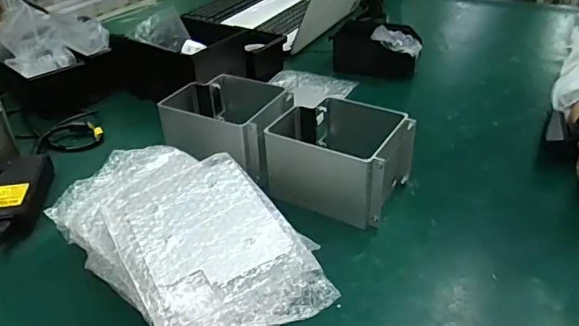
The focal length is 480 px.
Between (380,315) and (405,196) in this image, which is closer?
(380,315)

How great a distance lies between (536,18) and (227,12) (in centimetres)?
88.2

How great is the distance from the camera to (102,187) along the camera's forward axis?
53.8 cm

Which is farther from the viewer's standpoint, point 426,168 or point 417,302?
point 426,168

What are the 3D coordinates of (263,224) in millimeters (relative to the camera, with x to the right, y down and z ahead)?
(-26, 60, 474)

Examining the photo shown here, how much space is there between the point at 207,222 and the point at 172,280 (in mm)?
69

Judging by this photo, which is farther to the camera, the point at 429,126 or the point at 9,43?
the point at 9,43

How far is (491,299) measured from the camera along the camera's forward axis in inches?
19.40

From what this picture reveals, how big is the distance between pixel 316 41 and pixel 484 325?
74.0 cm

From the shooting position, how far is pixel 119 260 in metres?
0.462

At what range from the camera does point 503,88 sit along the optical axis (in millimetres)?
905

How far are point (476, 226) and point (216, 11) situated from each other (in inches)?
38.10

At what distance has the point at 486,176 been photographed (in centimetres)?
67.0

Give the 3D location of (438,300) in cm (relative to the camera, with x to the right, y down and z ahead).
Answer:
(15.7, 14.5, 50.6)

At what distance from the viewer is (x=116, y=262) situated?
1.525 ft

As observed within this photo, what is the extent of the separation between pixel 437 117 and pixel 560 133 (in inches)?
7.67

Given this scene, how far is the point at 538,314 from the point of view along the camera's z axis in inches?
18.46

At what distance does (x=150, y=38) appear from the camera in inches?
35.77

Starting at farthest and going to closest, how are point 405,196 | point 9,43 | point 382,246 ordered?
point 9,43
point 405,196
point 382,246

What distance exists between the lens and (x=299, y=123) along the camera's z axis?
0.675 metres

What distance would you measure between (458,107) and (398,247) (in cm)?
36.5

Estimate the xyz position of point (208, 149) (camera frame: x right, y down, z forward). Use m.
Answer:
(-0.115, -0.018, 0.676)

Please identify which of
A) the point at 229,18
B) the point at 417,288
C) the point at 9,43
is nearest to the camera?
the point at 417,288
